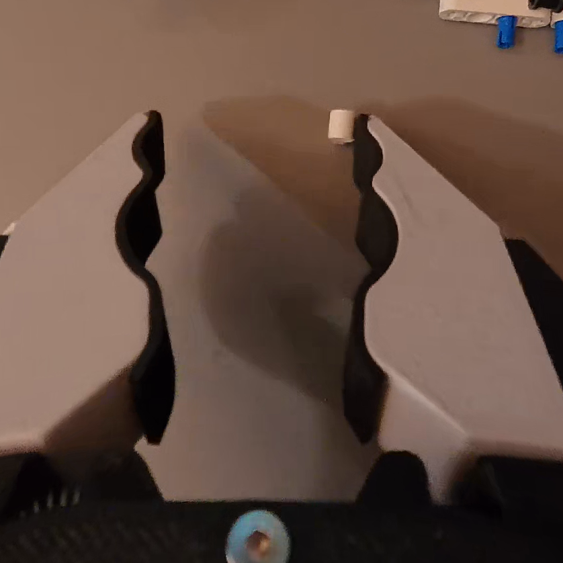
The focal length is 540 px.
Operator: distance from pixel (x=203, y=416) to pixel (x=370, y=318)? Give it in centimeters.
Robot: 10.3 cm.
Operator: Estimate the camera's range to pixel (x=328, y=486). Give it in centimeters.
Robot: 17.2 cm.
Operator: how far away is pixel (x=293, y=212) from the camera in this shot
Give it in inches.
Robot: 6.4 in.
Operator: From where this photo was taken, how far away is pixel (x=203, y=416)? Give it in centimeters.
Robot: 17.1 cm.
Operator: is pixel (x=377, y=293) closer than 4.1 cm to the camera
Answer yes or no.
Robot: No.
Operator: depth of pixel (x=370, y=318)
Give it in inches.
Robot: 3.2 in.
